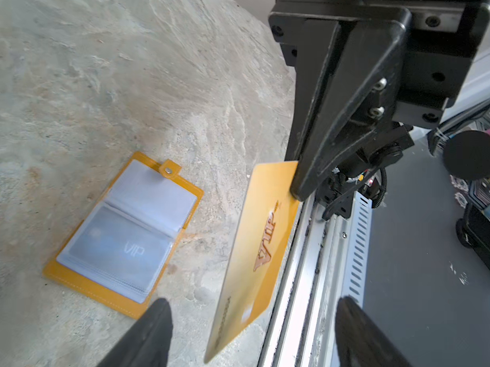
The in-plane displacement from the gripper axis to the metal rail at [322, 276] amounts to 0.107 m to the right and 0.237 m down.
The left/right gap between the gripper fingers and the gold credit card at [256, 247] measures 0.003 m to the right.
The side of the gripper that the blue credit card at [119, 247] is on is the left.
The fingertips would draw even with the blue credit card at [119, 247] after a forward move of 0.163 m.
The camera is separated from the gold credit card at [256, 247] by 0.120 m.
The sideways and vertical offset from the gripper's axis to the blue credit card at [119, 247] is 0.144 m to the left and 0.127 m down.
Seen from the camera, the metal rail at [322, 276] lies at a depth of 0.396 m.
